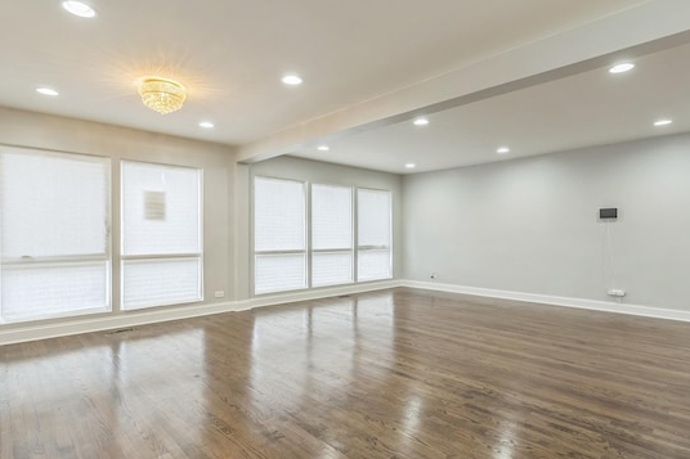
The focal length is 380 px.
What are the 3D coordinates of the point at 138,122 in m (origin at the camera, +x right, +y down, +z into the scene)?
(-2.77, -1.43, 5.13)

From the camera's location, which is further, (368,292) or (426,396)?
(368,292)

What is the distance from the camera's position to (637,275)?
19.5ft

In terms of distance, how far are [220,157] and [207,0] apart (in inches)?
161

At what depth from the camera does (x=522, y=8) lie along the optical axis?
250 centimetres

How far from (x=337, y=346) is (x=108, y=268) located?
3.36 meters

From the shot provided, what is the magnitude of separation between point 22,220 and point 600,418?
20.2ft

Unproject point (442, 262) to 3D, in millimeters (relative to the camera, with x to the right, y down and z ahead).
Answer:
(2219, 768, 8643)

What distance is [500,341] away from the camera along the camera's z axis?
4.54 m

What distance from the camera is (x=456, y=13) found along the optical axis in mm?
2570

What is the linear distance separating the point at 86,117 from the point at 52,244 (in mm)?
1672

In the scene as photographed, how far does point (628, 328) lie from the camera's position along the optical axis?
5107 mm

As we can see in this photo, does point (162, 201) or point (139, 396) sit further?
point (162, 201)

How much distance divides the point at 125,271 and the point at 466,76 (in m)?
5.02

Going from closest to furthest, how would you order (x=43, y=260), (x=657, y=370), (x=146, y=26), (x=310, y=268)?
1. (x=146, y=26)
2. (x=657, y=370)
3. (x=43, y=260)
4. (x=310, y=268)

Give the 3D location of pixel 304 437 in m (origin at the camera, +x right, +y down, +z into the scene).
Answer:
(-0.25, 1.31, 2.38)

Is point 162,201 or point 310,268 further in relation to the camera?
point 310,268

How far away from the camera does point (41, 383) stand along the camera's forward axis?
328 cm

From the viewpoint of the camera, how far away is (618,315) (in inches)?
233

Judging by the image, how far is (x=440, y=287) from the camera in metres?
8.61

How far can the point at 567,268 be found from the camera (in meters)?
6.72

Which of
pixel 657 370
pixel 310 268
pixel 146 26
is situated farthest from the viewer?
pixel 310 268

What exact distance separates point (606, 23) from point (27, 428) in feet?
15.5
